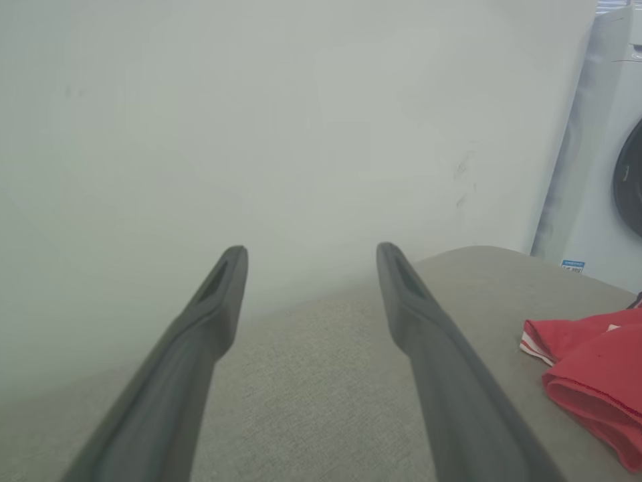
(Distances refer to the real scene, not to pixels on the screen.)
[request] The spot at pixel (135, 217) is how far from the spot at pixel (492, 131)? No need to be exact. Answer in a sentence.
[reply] The actual distance between the spot at pixel (492, 131) and the spot at pixel (135, 217) is close to 78 cm.
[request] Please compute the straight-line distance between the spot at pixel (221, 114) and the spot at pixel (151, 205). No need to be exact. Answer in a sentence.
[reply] The distance separating the spot at pixel (221, 114) and the spot at pixel (151, 205) is roughly 15 cm.
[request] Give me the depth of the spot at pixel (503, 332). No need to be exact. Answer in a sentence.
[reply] Along the camera's viewing axis, the spot at pixel (503, 332) is 36 cm out.
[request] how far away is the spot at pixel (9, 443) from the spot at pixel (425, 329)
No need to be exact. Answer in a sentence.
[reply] Between the spot at pixel (425, 329) and the spot at pixel (9, 443), the distance is 34 cm.
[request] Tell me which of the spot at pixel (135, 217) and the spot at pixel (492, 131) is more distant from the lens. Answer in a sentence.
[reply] In this photo, of the spot at pixel (135, 217) and the spot at pixel (492, 131), the more distant one is the spot at pixel (492, 131).
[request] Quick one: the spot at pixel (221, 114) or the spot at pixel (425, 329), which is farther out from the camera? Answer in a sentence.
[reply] Between the spot at pixel (425, 329) and the spot at pixel (221, 114), the more distant from the lens is the spot at pixel (221, 114).
